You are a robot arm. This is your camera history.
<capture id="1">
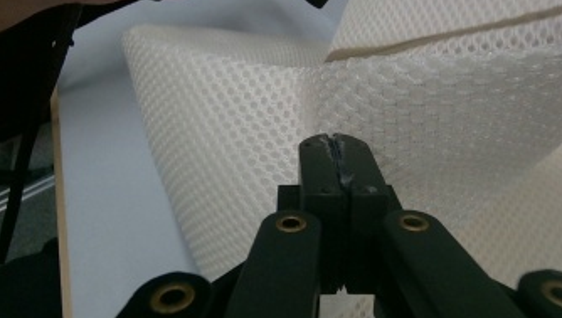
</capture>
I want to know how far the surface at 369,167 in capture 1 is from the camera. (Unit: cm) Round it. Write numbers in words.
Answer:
nine centimetres
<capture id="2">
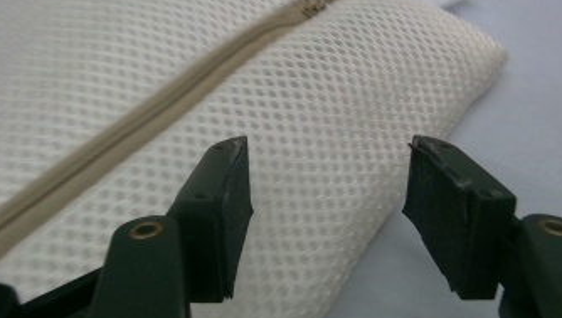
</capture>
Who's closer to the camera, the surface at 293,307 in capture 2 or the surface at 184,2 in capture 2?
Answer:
the surface at 293,307 in capture 2
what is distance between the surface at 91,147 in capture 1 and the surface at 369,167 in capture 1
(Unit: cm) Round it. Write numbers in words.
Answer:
twenty-eight centimetres
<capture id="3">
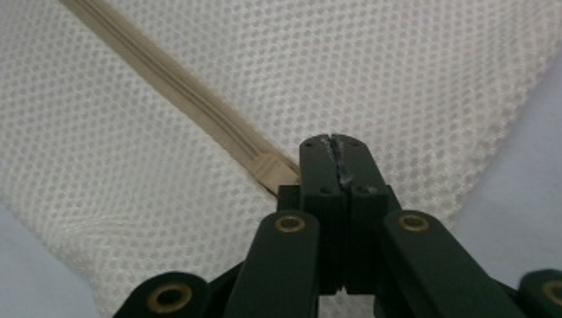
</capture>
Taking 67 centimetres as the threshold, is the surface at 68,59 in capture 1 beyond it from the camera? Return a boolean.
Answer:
false
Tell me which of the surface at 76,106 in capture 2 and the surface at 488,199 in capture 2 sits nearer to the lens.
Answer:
the surface at 488,199 in capture 2
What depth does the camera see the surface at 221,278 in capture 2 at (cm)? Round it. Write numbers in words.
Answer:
seven centimetres
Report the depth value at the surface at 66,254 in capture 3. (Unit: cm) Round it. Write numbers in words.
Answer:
twelve centimetres
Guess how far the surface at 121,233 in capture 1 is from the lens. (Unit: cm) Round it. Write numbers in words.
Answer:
twenty-five centimetres
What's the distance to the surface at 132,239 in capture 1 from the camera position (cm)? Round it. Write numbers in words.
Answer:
twenty-four centimetres
